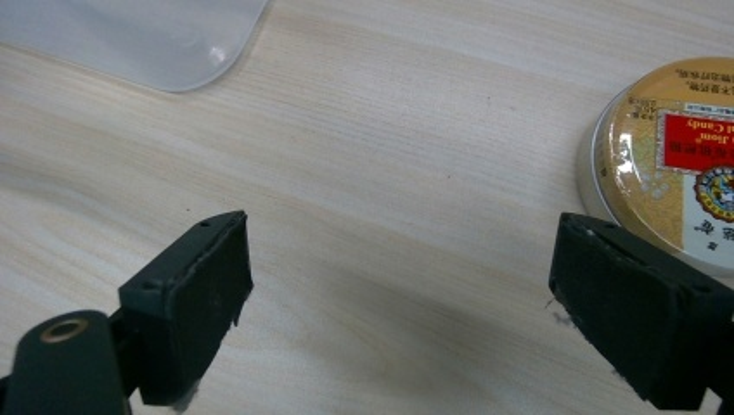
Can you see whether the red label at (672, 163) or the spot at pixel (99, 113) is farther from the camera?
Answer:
spot at pixel (99, 113)
